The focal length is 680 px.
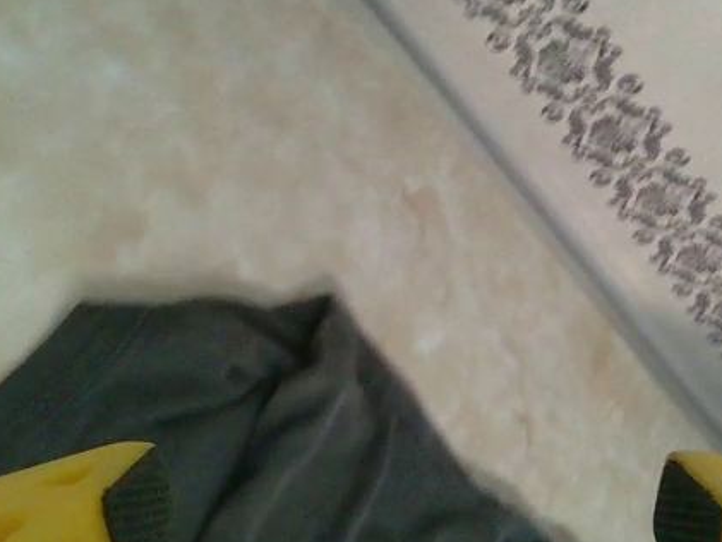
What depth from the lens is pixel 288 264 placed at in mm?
346

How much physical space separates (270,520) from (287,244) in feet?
0.433

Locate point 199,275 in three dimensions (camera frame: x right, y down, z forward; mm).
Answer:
(-74, 2, 318)

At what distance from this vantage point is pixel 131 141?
0.306 metres

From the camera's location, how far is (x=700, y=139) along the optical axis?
1.241 ft

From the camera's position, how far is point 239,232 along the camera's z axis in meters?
0.332

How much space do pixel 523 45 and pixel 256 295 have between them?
21.3cm

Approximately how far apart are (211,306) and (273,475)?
0.275ft

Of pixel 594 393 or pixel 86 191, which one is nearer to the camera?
pixel 86 191

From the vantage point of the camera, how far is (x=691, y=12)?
0.323 meters

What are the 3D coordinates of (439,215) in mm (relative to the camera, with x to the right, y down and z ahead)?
(49, -34, 410)

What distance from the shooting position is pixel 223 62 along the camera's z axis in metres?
0.336

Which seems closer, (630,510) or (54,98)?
(54,98)

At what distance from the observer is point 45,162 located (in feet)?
0.932

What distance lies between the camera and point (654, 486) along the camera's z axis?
0.513 meters

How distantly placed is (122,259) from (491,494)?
25.5 centimetres

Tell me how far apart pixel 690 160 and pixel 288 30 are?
24.9 centimetres

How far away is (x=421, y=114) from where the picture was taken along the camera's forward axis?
40.9 centimetres

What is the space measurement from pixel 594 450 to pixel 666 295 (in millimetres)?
130

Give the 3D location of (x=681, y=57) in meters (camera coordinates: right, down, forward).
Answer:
(0.172, -0.114, 0.344)

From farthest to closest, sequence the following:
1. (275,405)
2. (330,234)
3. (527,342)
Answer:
(527,342), (330,234), (275,405)

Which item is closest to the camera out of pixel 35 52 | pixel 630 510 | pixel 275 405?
pixel 35 52

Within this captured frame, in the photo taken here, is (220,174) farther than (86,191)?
Yes
